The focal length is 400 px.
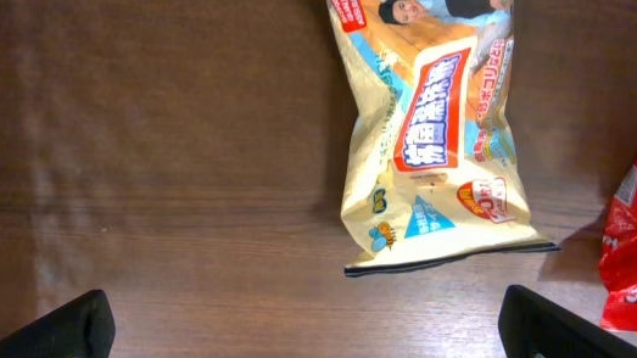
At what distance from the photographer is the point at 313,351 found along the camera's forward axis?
31.7 cm

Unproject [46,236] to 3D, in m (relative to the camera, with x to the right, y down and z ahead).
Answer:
(-0.195, 0.042, 0.278)

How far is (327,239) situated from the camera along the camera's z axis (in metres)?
0.30

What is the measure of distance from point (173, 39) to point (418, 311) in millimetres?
270

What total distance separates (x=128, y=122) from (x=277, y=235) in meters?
0.13

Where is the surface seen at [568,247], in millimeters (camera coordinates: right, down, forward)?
(196, 54, 315)

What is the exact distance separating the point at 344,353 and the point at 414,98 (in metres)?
0.21

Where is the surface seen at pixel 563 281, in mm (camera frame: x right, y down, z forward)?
(196, 83, 321)

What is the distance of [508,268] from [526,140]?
101 millimetres

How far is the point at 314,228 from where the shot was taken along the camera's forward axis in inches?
11.56

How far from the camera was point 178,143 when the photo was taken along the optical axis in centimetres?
27.1

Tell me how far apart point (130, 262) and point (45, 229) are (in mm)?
63

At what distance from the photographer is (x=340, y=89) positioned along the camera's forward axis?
272 mm

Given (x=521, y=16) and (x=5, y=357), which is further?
(x=521, y=16)

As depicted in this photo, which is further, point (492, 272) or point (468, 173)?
point (492, 272)

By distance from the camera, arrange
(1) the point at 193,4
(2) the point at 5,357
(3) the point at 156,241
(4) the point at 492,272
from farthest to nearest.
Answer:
(4) the point at 492,272 > (3) the point at 156,241 > (1) the point at 193,4 > (2) the point at 5,357

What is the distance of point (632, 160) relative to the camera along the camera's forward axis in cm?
30.2

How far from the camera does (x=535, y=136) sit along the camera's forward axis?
29.1 centimetres

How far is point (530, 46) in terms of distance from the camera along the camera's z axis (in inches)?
10.84

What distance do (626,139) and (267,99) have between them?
26.8 centimetres

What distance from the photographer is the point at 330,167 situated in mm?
284

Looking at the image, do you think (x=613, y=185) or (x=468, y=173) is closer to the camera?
(x=468, y=173)

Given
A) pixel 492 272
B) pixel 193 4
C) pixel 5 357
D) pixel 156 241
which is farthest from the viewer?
pixel 492 272
